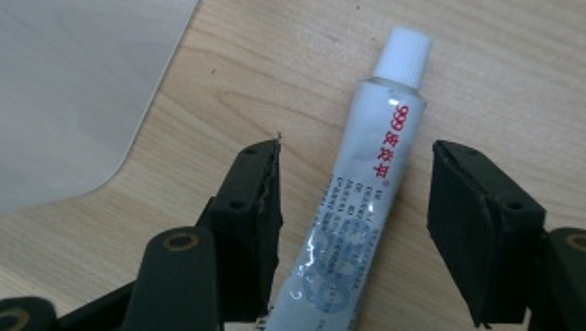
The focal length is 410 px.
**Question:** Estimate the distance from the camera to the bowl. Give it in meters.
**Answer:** not in view

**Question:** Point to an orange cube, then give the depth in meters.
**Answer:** orange cube not found

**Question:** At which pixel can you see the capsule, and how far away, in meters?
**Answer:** capsule not visible

**Question:** Say the depth of the spot at pixel column 90, row 212. Give it in meters.
**Answer:** 0.153 m

**Question:** At which pixel can you see a white ointment tube, and how far away, in meters?
**Answer:** column 356, row 210, 0.121 m

